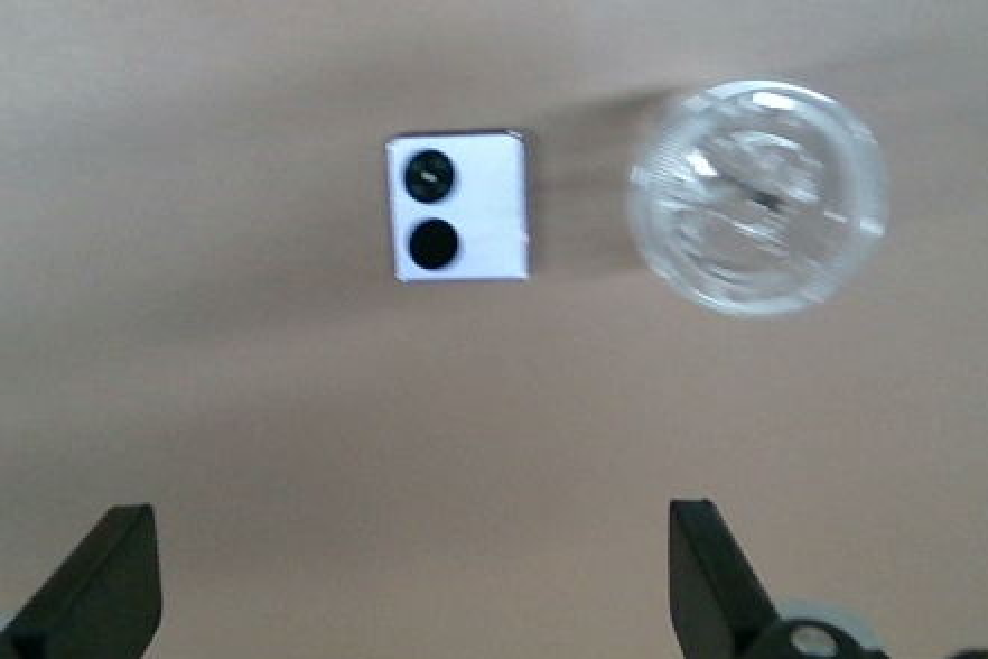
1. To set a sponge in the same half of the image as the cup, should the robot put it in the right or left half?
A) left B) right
B)
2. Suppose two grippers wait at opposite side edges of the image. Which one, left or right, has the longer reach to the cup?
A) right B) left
B)
